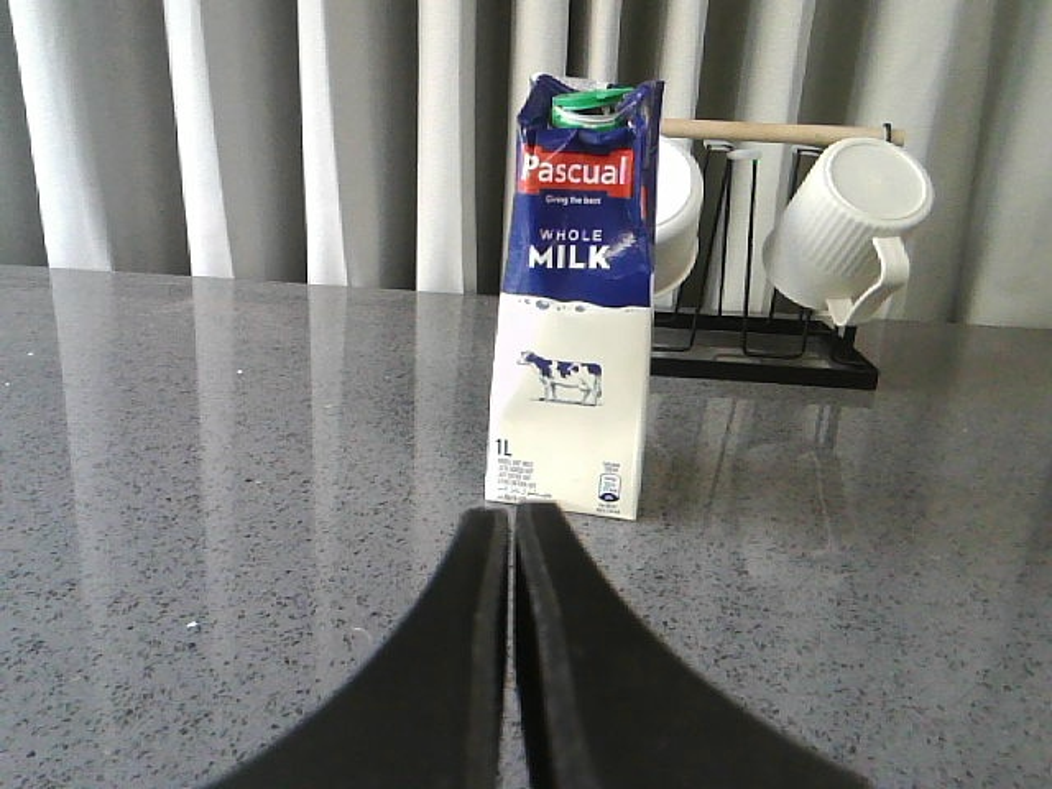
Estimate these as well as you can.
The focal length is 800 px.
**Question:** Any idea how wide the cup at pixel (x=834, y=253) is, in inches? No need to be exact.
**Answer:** 3 in.

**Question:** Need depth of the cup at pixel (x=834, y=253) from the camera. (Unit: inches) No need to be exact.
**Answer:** 21 in.

